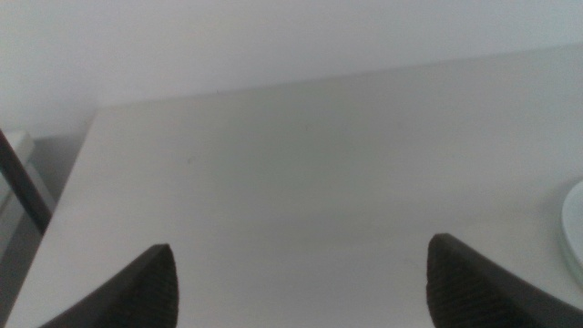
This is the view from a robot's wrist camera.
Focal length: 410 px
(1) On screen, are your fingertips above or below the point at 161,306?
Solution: Above
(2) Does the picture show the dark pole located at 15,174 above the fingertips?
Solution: Yes
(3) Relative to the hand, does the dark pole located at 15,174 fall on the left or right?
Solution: Left
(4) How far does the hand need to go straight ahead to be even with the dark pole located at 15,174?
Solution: About 26.3 centimeters
